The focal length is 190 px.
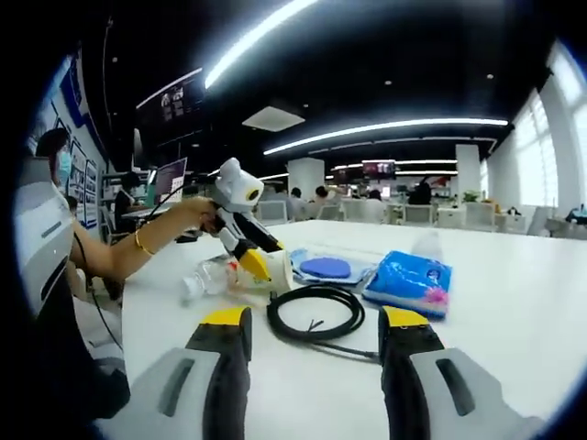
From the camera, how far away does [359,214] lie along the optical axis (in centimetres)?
278.0

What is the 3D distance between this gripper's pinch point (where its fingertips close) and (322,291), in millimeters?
190

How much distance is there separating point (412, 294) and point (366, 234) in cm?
65.2

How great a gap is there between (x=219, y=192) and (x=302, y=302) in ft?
0.742

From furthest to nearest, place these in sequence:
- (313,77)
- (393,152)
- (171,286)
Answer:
(393,152)
(313,77)
(171,286)

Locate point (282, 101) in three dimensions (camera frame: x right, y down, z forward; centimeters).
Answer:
(-53.3, -224.6, 305.7)

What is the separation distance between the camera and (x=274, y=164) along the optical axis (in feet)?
17.228

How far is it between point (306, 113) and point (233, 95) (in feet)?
5.010

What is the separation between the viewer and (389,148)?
185.53 inches

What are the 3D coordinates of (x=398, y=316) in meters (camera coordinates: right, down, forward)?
(0.047, 0.050, 0.088)

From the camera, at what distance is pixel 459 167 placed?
3735 millimetres

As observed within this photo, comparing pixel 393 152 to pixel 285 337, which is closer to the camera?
pixel 285 337

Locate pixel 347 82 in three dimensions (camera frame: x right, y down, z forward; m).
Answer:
(0.575, -2.239, 2.459)

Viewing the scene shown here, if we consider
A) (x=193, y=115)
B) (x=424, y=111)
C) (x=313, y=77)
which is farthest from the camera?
(x=424, y=111)

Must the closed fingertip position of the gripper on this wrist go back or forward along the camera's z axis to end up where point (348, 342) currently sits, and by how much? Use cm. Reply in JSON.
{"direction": "forward", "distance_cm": 6.0}

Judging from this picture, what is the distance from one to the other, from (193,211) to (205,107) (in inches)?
29.36

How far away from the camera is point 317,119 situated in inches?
149.15

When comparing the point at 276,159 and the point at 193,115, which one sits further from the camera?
the point at 276,159

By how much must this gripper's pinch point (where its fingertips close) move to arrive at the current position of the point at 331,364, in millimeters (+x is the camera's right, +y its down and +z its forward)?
(9, 84, 26)

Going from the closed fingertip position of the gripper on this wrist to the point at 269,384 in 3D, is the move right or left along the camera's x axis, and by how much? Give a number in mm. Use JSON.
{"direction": "left", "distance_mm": 48}

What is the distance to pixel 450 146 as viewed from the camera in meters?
3.926

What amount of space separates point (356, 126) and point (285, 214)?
2690 millimetres

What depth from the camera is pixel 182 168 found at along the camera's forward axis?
2.607ft

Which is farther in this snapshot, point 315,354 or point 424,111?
point 424,111

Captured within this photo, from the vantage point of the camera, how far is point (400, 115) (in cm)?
325.8

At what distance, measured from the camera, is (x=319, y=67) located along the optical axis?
2.122 meters

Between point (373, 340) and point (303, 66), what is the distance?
3.052 m
